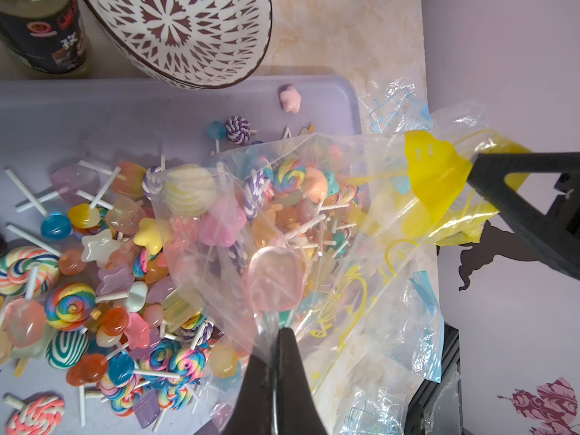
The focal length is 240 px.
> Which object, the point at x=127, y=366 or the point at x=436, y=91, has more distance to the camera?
point at x=436, y=91
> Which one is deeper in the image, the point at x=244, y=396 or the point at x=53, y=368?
point at x=53, y=368
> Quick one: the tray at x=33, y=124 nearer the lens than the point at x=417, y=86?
yes
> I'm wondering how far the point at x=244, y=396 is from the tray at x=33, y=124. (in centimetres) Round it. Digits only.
18
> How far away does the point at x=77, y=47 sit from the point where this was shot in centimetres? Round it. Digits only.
12
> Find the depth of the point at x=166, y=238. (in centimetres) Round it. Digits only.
16
